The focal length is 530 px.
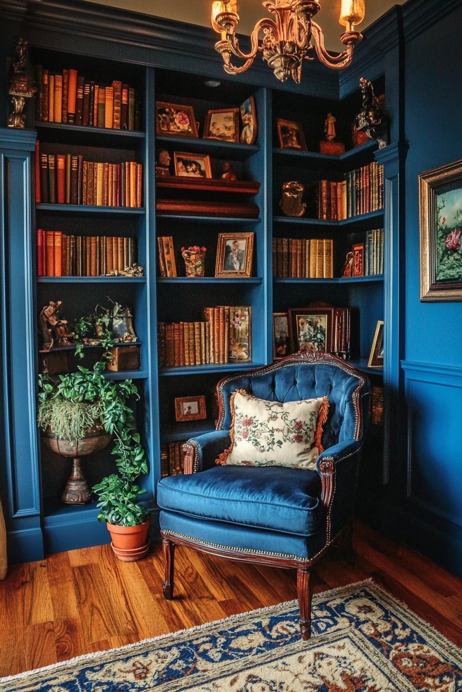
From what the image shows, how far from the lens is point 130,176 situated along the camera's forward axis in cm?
283

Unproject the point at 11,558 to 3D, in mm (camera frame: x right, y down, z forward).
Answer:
(-1092, 1056, 2623)

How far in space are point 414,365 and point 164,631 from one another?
1699mm

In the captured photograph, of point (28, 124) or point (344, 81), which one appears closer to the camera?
point (28, 124)

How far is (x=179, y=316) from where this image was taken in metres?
3.22

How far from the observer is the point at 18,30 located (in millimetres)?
2467

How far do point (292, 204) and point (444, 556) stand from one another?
2.13 meters

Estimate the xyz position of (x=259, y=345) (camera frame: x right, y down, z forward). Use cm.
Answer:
(17, 0, 316)

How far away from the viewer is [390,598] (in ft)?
7.45

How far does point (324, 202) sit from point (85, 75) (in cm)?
154

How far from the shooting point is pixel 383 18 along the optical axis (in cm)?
269

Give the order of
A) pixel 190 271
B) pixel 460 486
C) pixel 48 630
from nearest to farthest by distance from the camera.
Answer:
pixel 48 630 < pixel 460 486 < pixel 190 271

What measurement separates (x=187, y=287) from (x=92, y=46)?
53.3 inches

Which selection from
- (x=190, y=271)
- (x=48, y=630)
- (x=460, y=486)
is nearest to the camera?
(x=48, y=630)

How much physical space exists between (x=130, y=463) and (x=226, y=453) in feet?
1.83

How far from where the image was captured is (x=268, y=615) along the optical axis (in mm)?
2160

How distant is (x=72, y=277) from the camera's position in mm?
2707

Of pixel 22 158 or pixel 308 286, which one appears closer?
pixel 22 158

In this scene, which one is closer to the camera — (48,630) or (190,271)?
(48,630)

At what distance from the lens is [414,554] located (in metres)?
2.70

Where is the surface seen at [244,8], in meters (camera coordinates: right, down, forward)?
(0.06, -1.66, 2.59)

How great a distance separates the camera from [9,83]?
2492mm

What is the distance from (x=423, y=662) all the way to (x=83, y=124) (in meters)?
2.81
